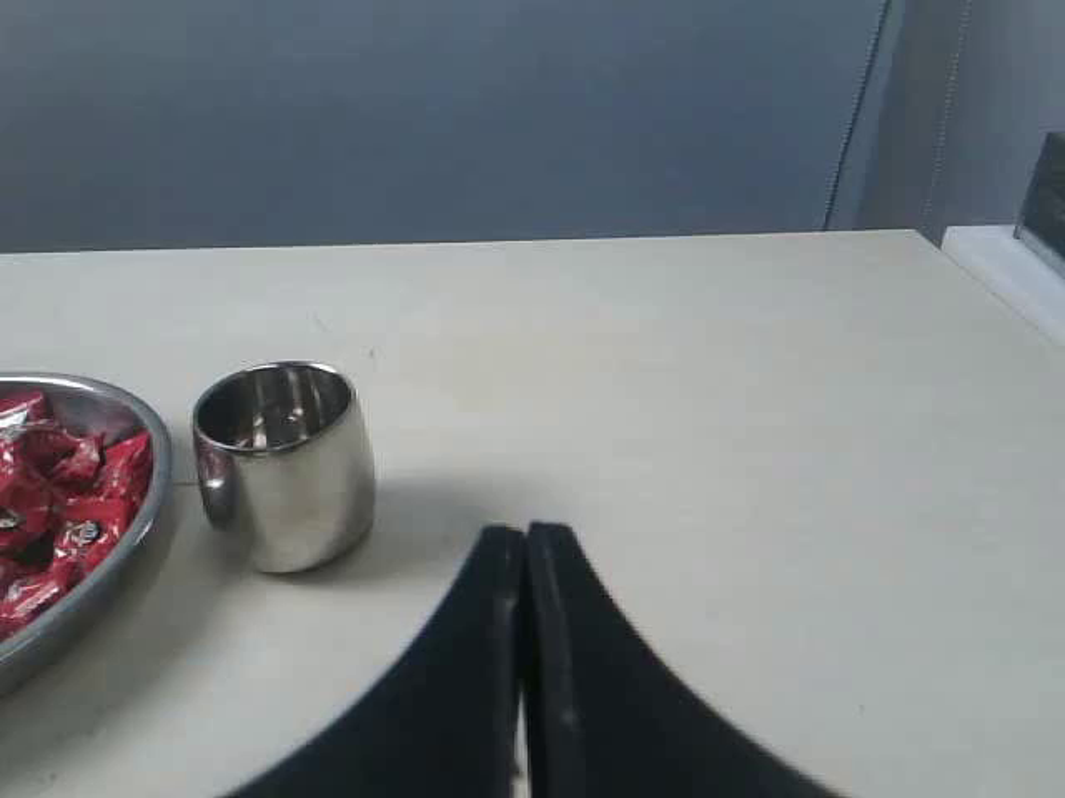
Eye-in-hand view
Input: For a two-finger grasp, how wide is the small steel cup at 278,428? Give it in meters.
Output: 0.072 meters
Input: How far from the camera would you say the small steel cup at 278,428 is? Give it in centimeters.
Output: 38.3 centimeters
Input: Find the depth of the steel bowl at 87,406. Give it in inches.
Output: 17.0 inches
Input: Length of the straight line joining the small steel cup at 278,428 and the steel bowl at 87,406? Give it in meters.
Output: 0.124 meters
